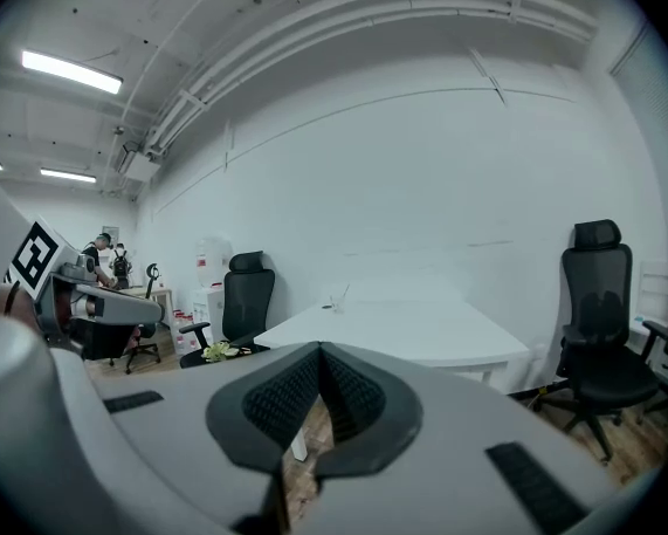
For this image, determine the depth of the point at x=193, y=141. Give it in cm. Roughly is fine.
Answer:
188 centimeters
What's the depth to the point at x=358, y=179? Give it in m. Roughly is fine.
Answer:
1.09 meters
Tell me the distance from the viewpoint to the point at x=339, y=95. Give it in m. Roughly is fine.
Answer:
1.08 meters
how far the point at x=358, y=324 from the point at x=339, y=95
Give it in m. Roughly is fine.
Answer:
1.68 meters
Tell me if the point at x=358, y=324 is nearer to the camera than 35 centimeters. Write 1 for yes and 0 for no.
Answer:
0
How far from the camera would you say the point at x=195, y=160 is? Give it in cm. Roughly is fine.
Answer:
181 centimeters
